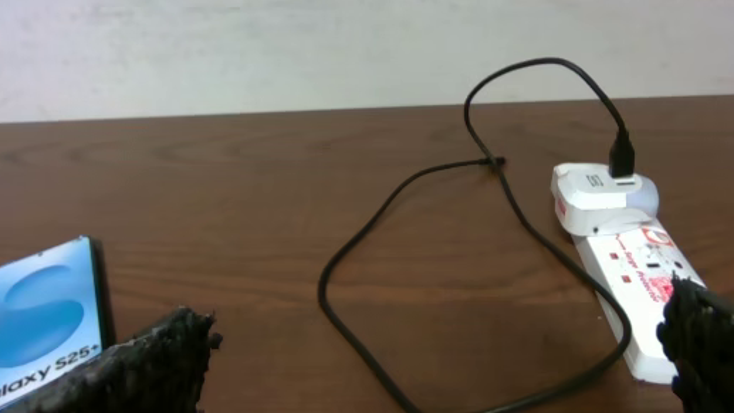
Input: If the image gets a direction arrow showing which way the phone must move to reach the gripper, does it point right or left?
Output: right
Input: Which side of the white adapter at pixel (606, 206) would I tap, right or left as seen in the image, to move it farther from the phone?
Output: left
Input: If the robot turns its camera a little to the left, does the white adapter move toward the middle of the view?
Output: no
